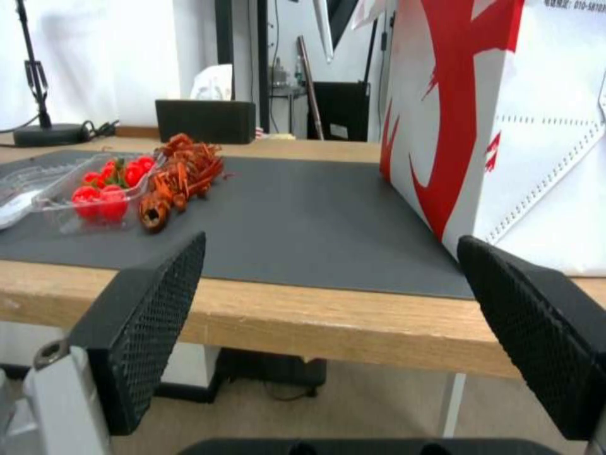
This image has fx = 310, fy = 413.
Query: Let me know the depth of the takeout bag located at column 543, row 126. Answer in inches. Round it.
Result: 9 in
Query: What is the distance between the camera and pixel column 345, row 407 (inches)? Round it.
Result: 43 in
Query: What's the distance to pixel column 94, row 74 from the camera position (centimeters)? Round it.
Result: 85 cm
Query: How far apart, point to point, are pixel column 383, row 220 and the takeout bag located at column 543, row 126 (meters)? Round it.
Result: 0.16 m
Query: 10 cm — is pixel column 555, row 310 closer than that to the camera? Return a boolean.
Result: True
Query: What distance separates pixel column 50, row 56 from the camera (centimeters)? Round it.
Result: 85 cm
